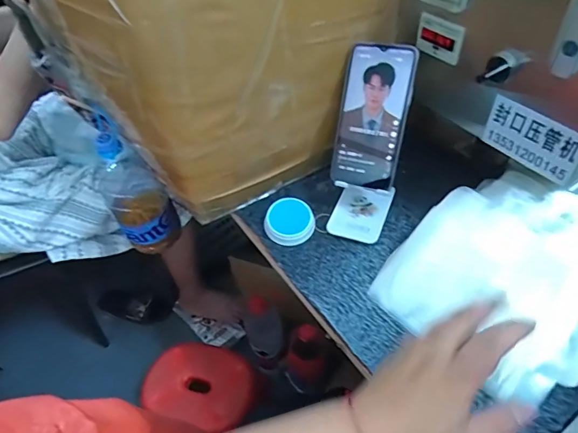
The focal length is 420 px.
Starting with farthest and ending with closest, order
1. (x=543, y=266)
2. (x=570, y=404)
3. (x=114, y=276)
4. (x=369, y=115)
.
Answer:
(x=114, y=276) > (x=369, y=115) > (x=543, y=266) > (x=570, y=404)

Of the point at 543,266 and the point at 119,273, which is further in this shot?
the point at 119,273

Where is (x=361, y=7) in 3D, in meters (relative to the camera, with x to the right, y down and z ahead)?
(0.080, -0.230, 0.461)

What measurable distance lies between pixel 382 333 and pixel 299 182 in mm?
249

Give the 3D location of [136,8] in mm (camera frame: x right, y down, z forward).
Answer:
(-143, -195, 393)

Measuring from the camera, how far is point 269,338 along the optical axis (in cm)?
97.4

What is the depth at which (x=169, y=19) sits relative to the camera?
40.2 centimetres

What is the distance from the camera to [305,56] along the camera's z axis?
0.47 metres

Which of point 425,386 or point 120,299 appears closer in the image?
point 425,386

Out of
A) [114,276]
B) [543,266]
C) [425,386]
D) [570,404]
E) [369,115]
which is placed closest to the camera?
[425,386]

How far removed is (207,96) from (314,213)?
200 mm

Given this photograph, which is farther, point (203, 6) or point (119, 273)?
point (119, 273)

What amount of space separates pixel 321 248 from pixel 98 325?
0.89 m

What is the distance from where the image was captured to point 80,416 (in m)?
0.51

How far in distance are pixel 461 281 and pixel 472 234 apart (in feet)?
0.18

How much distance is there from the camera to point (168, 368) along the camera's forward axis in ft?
3.21

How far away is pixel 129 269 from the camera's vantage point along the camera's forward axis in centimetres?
113.5

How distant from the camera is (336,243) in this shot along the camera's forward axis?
0.52 meters

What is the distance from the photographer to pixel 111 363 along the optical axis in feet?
3.93

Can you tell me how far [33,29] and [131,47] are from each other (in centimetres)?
18.8

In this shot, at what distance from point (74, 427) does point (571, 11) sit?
2.199 ft

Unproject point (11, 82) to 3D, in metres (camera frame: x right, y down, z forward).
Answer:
(-0.446, -0.215, 0.673)

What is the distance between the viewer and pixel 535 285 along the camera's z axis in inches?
16.42
